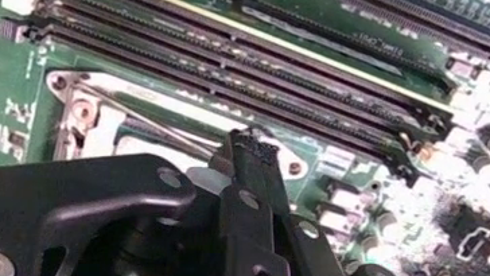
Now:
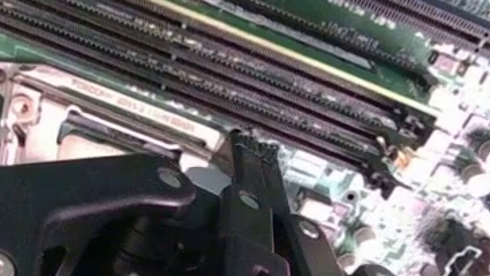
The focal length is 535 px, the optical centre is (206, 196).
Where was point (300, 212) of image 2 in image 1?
[332, 200]
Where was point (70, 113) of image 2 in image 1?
[127, 116]
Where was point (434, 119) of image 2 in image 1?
[451, 116]
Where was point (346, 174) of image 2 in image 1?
[371, 166]
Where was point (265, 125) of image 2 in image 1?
[302, 124]
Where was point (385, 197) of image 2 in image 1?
[410, 186]
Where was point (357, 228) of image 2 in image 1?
[380, 214]
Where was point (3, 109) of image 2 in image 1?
[64, 113]
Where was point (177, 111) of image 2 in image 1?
[222, 112]
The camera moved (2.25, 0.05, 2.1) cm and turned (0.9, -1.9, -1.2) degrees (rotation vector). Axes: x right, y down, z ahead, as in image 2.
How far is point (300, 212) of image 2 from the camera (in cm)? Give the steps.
Match in image 1: (332, 200)
Lens distortion: small
Corrected for the turn = (332, 200) rotated by (-0.9, 1.9, 1.2) degrees = (351, 211)
Parallax in x = 351 − 300 = 51 px
Pixels from centre = 351 − 206 = 145 px
Depth = (focal length × move right − pixels from centre × move ahead) ÷ parallax = (535 × 2.25 − 145 × 2.1) ÷ 51 = (1203.75 − 304.5) ÷ 51 = 899.25 ÷ 51 = 17.6 cm
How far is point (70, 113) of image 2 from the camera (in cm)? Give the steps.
Match in image 1: (127, 116)
Lens distortion: small
Corrected for the turn = (127, 116) rotated by (-0.9, 1.9, 1.2) degrees = (147, 123)
Parallax in x = 147 − 70 = 77 px
Pixels from centre = 147 − 206 = -59 px
Depth = (focal length × move right − pixels from centre × move ahead) ÷ parallax = (535 × 2.25 − (-59) × 2.1) ÷ 77 = (1203.75 − (-123.9)) ÷ 77 = 1327.65 ÷ 77 = 17.2 cm
